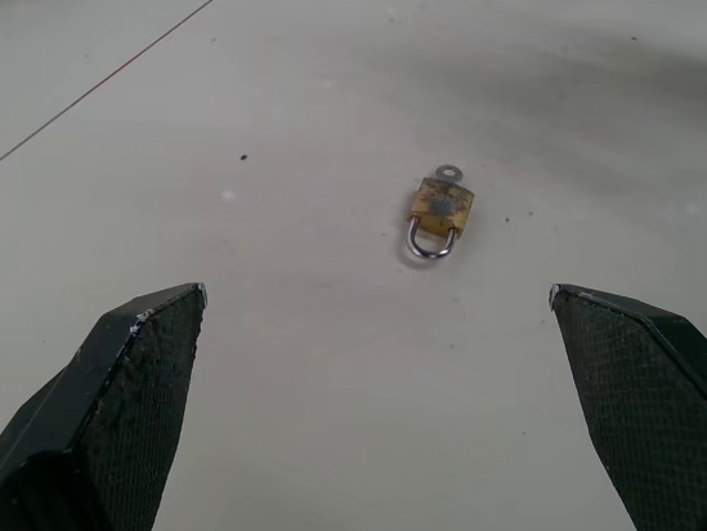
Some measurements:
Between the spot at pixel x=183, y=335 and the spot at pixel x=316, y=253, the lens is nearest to the spot at pixel x=183, y=335.
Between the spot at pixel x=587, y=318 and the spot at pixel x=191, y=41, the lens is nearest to the spot at pixel x=587, y=318.
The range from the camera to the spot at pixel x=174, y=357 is 8.4 centimeters.
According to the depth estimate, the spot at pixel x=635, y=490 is 7.7 centimeters from the camera.
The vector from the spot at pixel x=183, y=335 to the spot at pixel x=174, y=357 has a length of 0.6 centimeters.
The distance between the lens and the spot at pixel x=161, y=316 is 7.8 centimeters.
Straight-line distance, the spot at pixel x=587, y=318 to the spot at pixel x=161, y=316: 7.3 centimeters.
